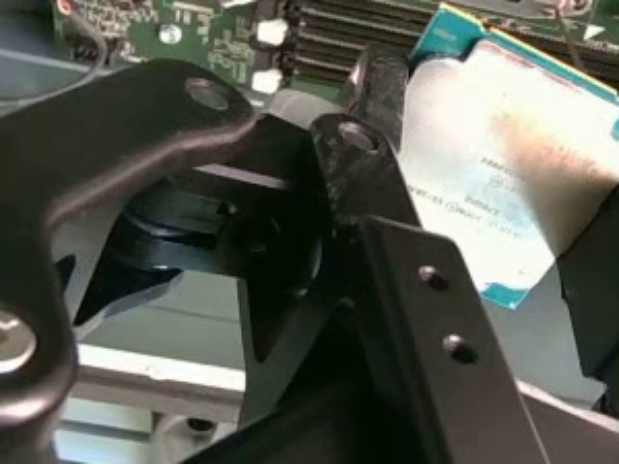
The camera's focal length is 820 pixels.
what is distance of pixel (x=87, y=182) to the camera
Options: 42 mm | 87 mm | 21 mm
87 mm
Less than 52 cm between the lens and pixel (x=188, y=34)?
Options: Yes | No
Yes
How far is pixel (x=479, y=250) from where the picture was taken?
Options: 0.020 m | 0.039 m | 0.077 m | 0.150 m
0.150 m
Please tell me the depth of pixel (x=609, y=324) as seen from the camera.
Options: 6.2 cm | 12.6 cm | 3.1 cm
12.6 cm
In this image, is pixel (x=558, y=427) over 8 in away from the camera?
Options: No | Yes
No
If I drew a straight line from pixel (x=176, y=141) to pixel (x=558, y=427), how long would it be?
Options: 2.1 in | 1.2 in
2.1 in
